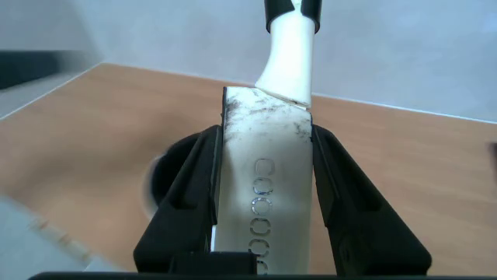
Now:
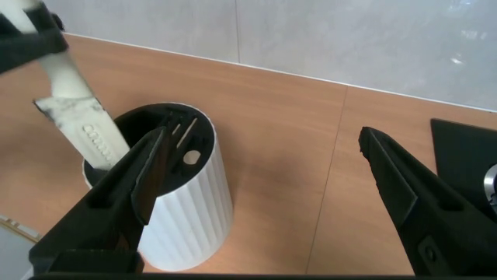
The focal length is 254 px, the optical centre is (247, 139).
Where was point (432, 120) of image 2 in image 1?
[494, 146]
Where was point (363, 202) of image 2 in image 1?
[420, 234]
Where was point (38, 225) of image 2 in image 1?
[92, 242]
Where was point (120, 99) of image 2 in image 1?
[165, 122]
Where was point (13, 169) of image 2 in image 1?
[70, 187]
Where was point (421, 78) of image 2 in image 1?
[477, 100]
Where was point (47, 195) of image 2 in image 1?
[100, 213]
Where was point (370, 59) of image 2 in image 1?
[417, 81]
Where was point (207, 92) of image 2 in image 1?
hidden
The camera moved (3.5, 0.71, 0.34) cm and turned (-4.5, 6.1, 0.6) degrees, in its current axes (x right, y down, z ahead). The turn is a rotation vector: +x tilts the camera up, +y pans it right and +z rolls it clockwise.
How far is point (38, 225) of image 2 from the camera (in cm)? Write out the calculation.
In image 1: (92, 242)
Lens distortion: small
Corrected for the turn = (92, 242) rotated by (4.5, -6.1, -0.6) degrees = (59, 228)
Shift in x = 59 - 38 = 21 px
Pixels from centre = 59 - 247 = -188 px
Depth = (focal length * move right - pixels from centre * move ahead) / shift = (254 * 3.5 - (-188) * 0.34) / 21 = (889 - (-63.92)) / 21 = 952.92 / 21 = 45.4 cm
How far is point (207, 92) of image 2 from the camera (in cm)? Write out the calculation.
In image 1: hidden, so can't triangulate
Depth ≈ 68.0 cm
